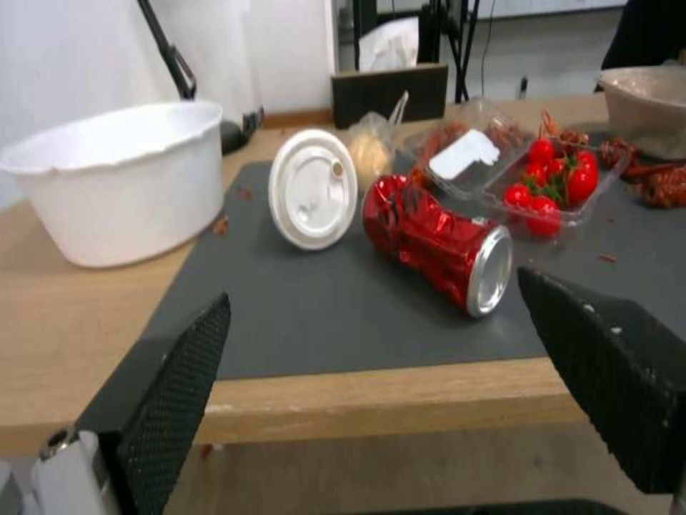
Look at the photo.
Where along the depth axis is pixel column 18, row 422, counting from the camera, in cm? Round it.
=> 24 centimetres
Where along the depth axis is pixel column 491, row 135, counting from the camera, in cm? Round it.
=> 50 centimetres
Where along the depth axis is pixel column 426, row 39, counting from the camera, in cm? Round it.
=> 210 centimetres
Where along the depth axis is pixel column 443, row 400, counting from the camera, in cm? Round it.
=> 22 centimetres
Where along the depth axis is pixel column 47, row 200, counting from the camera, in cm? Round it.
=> 33 centimetres
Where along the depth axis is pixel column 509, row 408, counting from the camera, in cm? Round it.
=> 22 centimetres
